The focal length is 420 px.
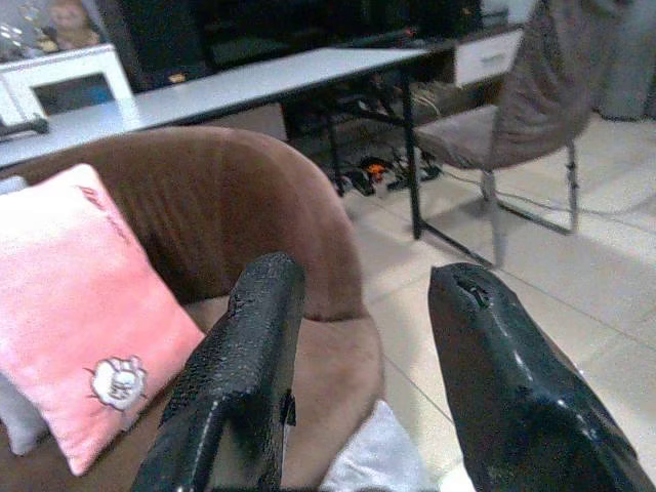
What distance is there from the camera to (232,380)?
59mm

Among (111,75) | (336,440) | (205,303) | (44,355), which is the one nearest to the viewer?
(44,355)

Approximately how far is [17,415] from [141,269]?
10.69 inches

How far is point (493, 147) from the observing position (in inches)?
48.51

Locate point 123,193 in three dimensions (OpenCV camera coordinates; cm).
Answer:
(-43.0, -10.8, 86.6)

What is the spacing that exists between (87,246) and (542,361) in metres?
0.689

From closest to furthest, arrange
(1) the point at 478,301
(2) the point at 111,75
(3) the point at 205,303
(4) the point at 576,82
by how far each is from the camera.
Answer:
(1) the point at 478,301, (3) the point at 205,303, (4) the point at 576,82, (2) the point at 111,75

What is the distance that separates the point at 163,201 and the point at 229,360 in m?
0.884

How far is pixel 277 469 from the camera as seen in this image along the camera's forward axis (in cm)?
7.5

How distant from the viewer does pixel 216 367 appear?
0.061 metres

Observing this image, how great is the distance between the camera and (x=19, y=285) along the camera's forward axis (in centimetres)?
55.4

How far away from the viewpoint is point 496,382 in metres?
0.065

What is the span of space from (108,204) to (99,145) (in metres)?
0.279

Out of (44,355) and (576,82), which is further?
(576,82)

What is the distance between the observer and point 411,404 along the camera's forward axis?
1.048m

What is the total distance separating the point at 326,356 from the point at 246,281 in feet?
2.247

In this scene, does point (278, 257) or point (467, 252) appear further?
point (467, 252)

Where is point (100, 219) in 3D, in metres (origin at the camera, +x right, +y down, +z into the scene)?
(-0.364, -0.040, 0.660)

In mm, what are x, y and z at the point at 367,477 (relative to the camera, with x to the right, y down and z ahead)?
(49, 317, 572)

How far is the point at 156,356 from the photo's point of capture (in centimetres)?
65.7

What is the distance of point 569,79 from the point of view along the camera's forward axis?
1.107 m

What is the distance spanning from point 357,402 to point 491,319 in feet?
2.136

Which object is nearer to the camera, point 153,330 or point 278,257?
point 278,257
